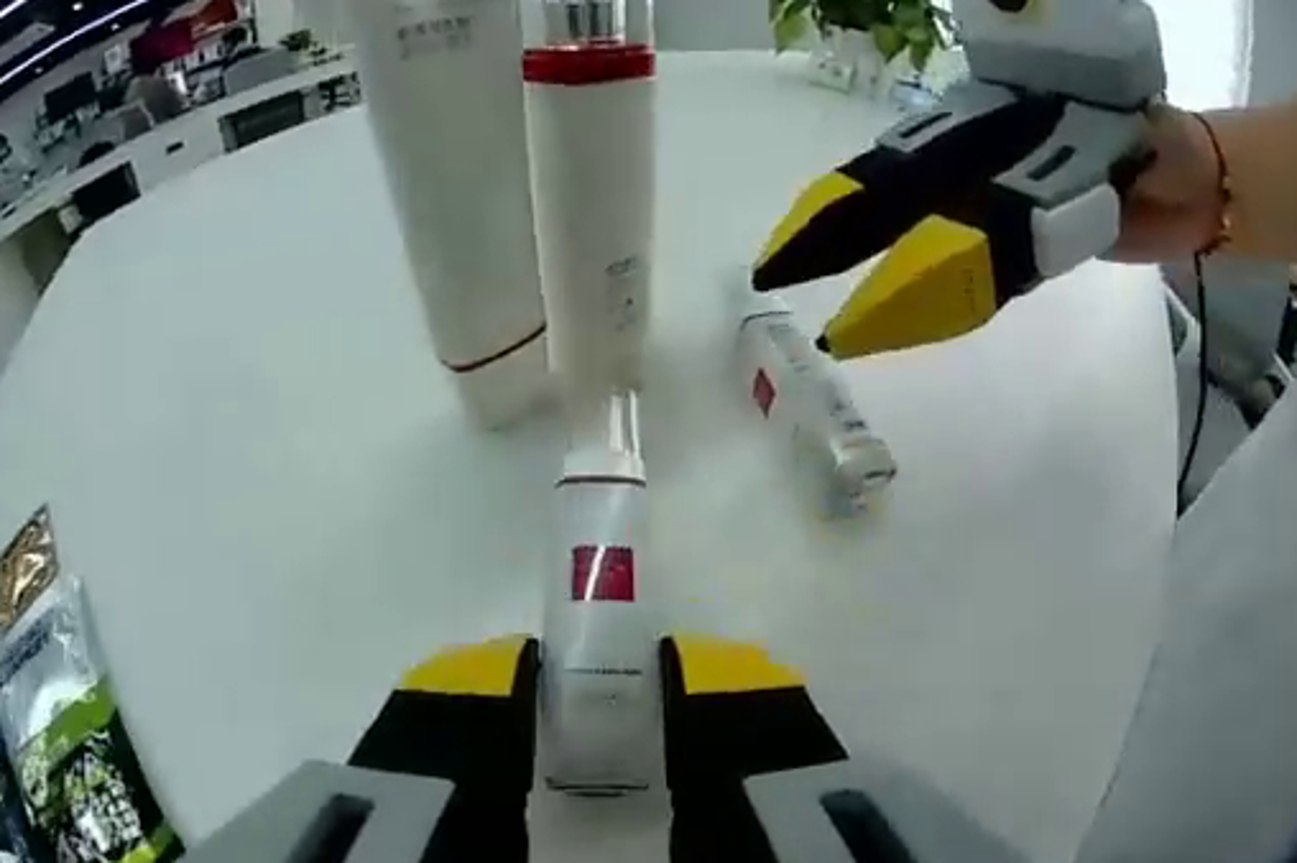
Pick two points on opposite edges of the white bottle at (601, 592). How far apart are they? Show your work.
Physical size: about 2.3 cm
Opposite edges: (547, 592), (647, 592)
Size in pixels = 647 - 547 = 100 px
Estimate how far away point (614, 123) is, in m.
0.160
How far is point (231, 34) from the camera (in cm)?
263.5
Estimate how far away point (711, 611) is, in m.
0.145
